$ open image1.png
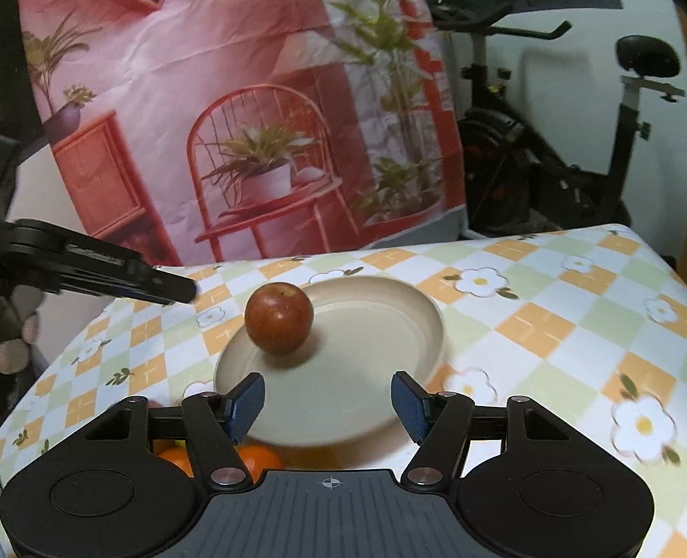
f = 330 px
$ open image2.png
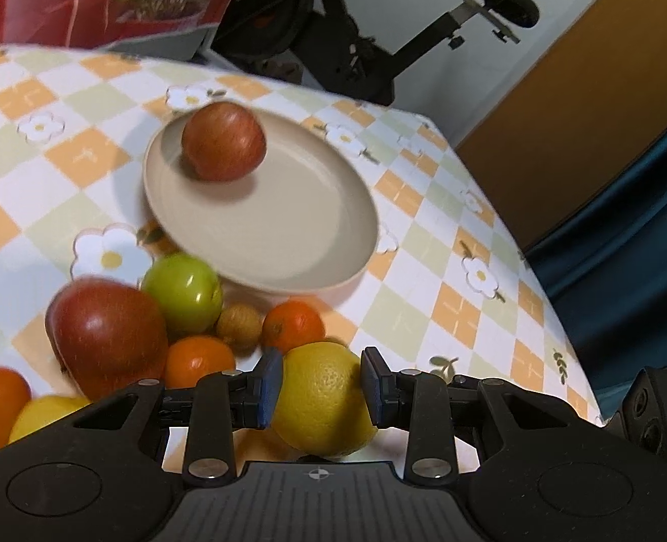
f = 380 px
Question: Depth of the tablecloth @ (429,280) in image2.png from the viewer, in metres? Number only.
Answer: 0.357

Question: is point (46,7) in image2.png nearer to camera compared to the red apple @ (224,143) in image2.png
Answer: no

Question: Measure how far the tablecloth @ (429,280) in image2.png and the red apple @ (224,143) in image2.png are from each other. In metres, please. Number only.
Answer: 0.224

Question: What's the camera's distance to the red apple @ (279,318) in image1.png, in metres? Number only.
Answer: 0.264

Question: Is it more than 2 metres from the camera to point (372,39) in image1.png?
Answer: no

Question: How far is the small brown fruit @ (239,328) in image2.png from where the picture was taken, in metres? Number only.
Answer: 0.212

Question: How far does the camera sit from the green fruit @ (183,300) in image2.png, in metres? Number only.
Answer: 0.184

